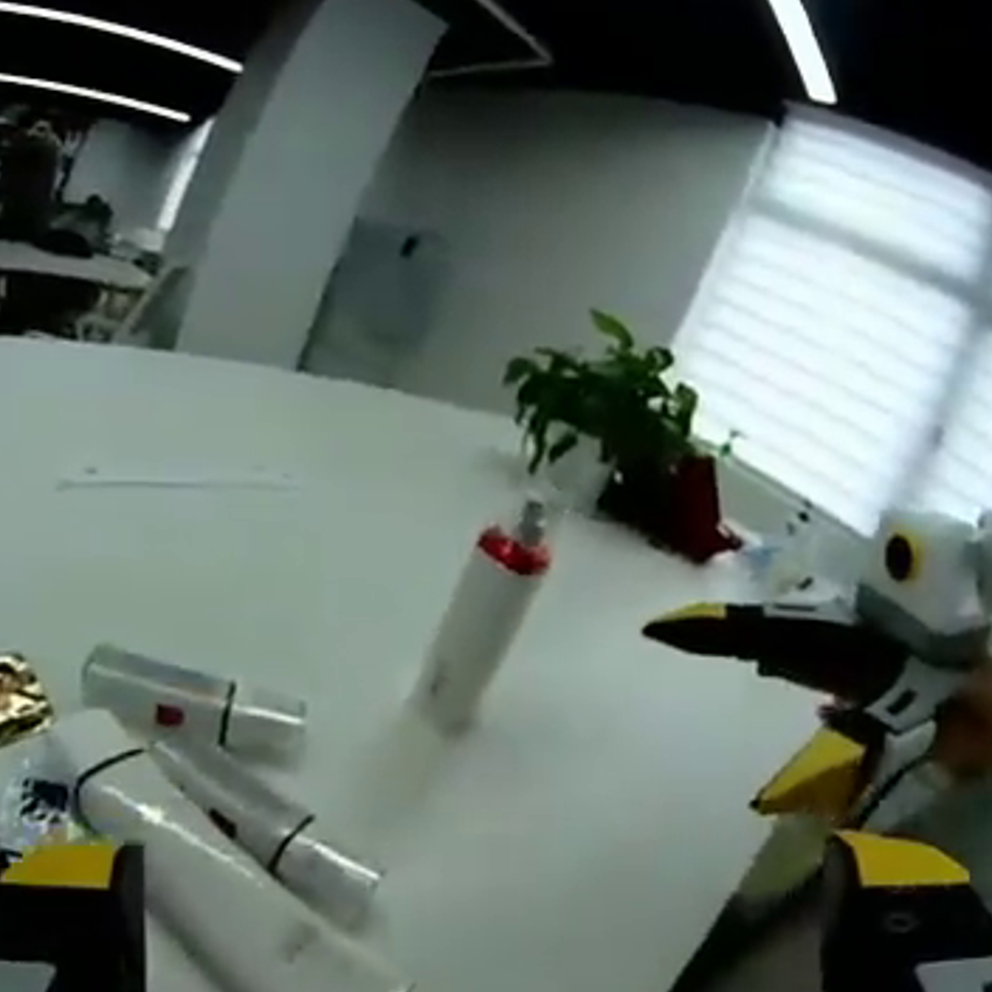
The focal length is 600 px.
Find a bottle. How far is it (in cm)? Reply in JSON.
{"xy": [508, 562], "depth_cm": 34.2}
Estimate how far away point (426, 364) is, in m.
3.295
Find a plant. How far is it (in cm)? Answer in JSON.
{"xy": [615, 398], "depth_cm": 99.5}
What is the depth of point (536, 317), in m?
2.868
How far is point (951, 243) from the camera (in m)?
1.665
